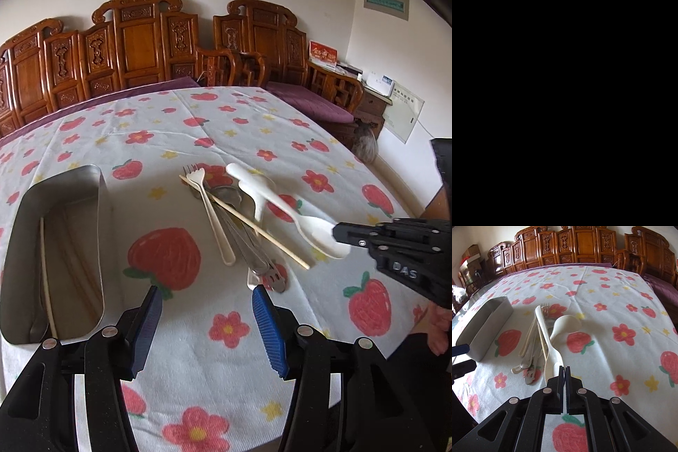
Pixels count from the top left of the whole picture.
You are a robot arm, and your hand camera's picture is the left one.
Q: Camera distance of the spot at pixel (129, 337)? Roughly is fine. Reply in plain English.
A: Maybe 8 cm.
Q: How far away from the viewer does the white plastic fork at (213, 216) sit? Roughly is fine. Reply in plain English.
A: Roughly 25 cm.
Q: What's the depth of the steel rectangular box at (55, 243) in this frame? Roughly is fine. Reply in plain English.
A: Looks like 20 cm.
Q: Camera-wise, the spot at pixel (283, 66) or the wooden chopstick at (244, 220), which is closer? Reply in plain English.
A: Going with the wooden chopstick at (244, 220).
